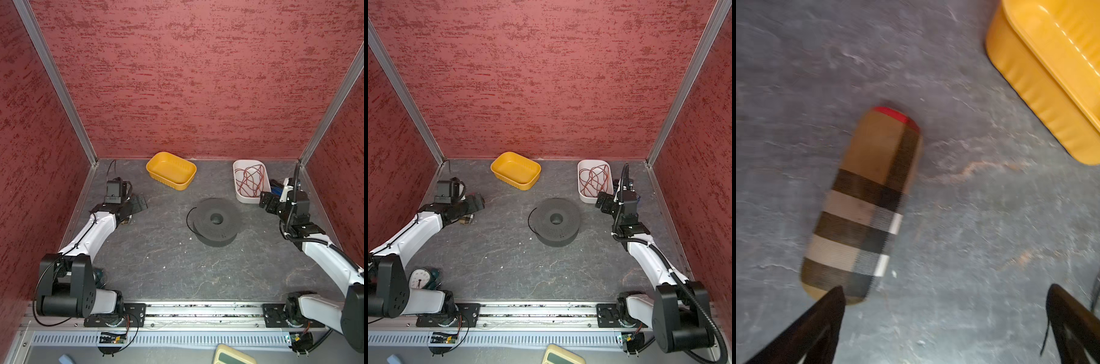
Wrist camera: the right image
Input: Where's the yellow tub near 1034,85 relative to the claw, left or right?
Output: Right, no doubt.
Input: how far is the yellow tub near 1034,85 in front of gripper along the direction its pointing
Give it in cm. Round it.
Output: It's 19 cm.
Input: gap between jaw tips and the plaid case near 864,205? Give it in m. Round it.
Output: 0.10 m from the fingertips.
